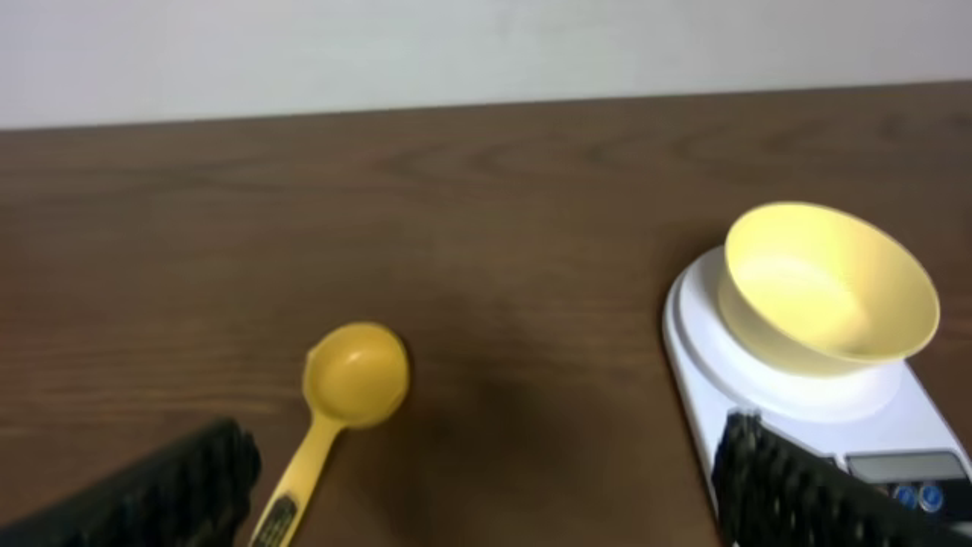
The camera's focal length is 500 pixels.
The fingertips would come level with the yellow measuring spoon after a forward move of 19.0 cm.
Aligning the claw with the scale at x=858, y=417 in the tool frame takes 22.1 cm right and 13.4 cm down.
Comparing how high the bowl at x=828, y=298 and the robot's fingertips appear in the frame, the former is higher.
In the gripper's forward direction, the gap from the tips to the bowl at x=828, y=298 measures 21.4 cm.
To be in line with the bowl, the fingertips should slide 22.5 cm right.
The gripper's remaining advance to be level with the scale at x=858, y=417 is 15.5 cm.
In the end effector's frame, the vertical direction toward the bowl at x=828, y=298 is down.
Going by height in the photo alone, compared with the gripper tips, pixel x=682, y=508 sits lower.
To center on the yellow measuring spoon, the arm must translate left.
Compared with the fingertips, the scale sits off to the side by 22.1 cm right.
